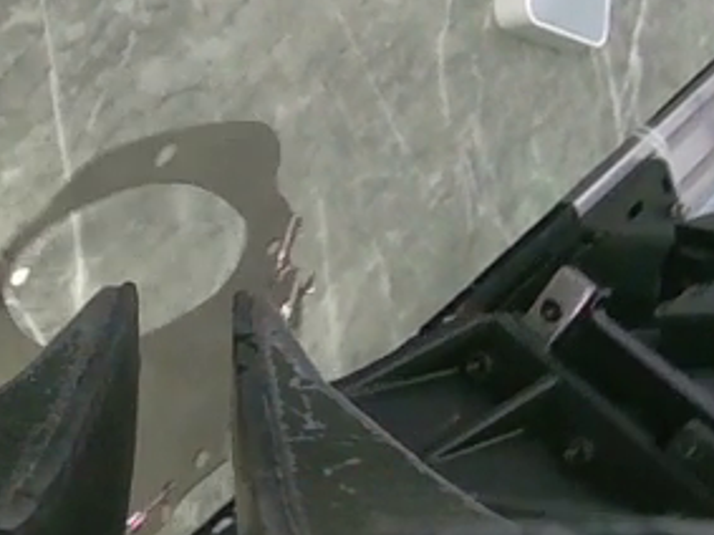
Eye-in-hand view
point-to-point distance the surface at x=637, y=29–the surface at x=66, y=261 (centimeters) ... 40.4
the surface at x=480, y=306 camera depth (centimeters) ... 57.2
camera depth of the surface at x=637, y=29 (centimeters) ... 66.9
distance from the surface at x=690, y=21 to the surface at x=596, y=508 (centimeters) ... 52.6
